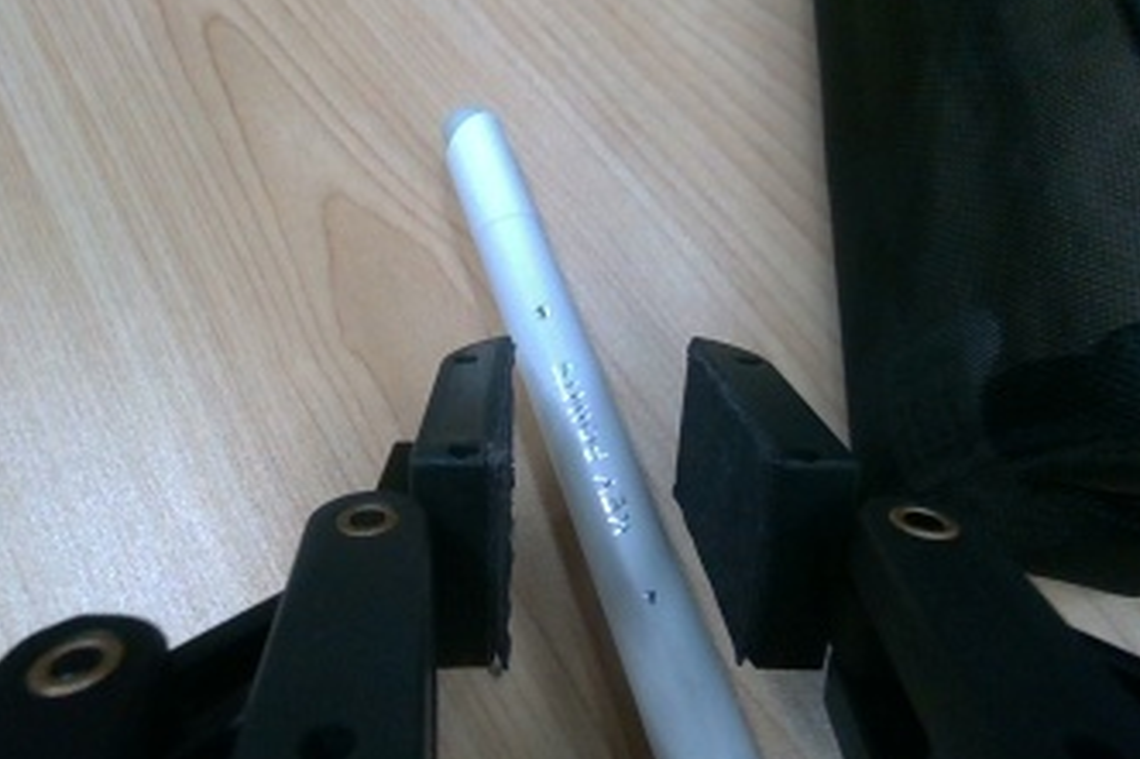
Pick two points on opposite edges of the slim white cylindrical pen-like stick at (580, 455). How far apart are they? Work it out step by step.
Actual size ≈ 1.2 cm
Opposite edges: (554, 466), (627, 437)
Size in the image = √((627 − 554)² + (466 − 437)²) = 79 px
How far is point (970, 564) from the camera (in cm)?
6.3
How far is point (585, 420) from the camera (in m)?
0.12
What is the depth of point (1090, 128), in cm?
7.8
